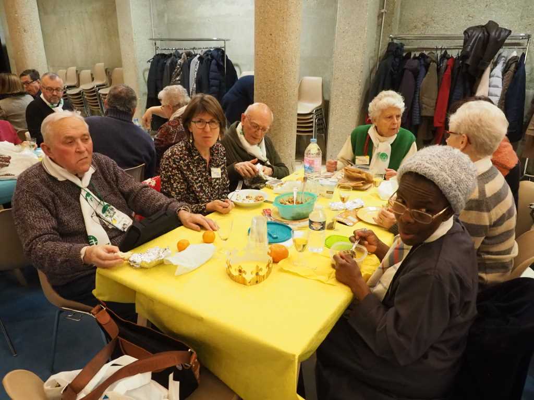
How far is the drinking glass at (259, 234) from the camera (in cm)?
169.3
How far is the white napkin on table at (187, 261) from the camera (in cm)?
163.3
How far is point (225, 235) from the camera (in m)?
1.968
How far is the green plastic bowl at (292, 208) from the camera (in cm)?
209.0
